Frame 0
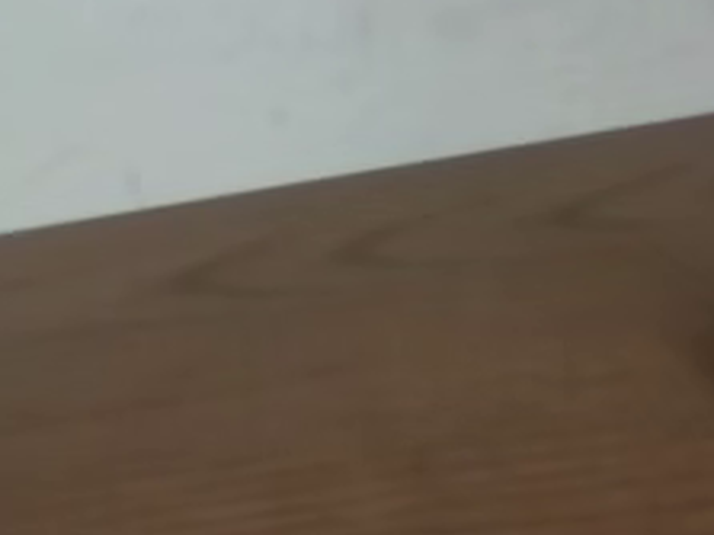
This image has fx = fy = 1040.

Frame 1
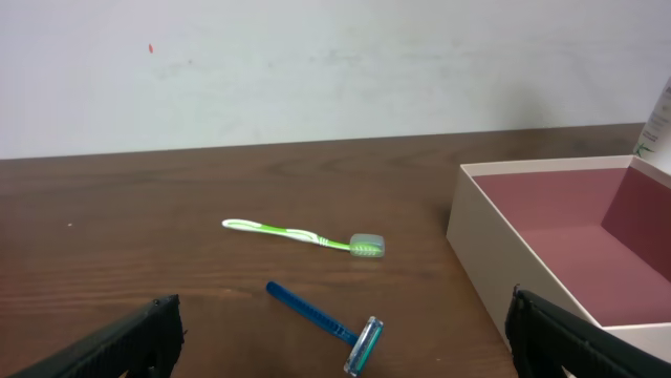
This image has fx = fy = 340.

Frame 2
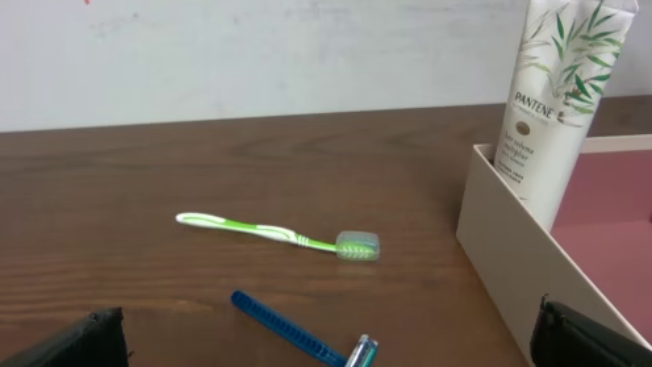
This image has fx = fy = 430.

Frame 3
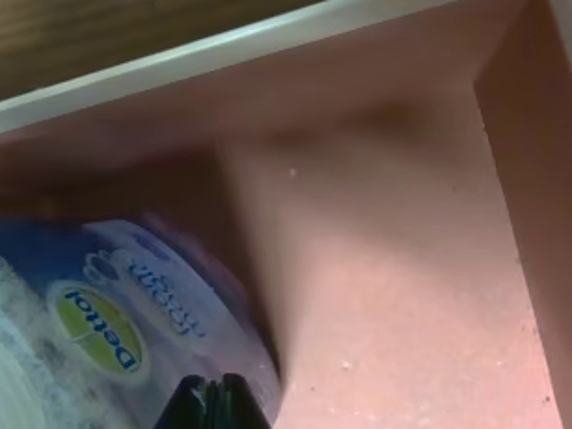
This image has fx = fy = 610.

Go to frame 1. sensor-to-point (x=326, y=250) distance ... 14.5 inches
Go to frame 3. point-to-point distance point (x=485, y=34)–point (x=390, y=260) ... 2.9 inches
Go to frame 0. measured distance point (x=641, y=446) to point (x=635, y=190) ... 8.7 inches
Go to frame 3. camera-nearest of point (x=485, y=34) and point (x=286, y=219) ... Point (x=485, y=34)
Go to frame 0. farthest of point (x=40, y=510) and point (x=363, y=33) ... Point (x=363, y=33)
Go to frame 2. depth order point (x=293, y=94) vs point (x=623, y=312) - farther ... Point (x=293, y=94)
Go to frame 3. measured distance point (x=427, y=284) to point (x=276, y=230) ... 1.8 inches
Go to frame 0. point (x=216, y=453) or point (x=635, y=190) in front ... Point (x=216, y=453)
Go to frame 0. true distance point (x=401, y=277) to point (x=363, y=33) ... 6.1 inches
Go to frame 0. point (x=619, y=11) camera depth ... 23.6 inches
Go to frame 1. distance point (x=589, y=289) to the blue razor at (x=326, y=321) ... 9.8 inches
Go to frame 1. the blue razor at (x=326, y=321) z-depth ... 11.1 inches
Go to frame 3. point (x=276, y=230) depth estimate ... 7.2 inches
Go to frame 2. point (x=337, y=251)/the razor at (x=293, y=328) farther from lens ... Point (x=337, y=251)
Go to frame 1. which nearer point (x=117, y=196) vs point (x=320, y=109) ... Point (x=117, y=196)
